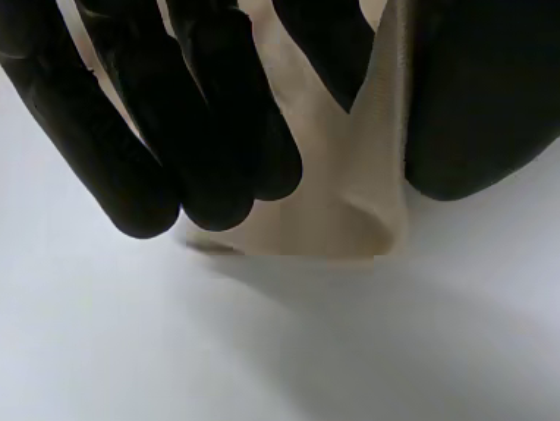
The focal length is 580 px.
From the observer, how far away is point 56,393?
327 mm

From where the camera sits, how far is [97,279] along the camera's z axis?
348 millimetres

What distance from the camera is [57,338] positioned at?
0.35m

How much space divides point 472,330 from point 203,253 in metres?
0.15

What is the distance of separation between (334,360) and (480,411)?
0.06 m

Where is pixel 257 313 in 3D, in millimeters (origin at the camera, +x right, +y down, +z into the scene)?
(-11, 50, 281)

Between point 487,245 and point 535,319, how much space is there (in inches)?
1.43

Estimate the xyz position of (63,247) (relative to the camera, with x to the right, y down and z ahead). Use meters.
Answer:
(-0.143, 0.024, 0.379)

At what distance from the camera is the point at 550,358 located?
8.62 inches

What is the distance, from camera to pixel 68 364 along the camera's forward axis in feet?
1.09

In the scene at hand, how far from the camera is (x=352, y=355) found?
0.824 feet

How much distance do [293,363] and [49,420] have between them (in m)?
0.16

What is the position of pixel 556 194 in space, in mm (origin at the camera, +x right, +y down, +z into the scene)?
(116, -7, 242)

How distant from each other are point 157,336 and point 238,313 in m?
0.05

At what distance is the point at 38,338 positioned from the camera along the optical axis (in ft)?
1.17

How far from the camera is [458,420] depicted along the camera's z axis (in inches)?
8.80

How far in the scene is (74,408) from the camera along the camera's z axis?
0.32 metres

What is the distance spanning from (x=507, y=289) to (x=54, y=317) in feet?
0.87

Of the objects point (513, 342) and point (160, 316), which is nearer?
point (513, 342)
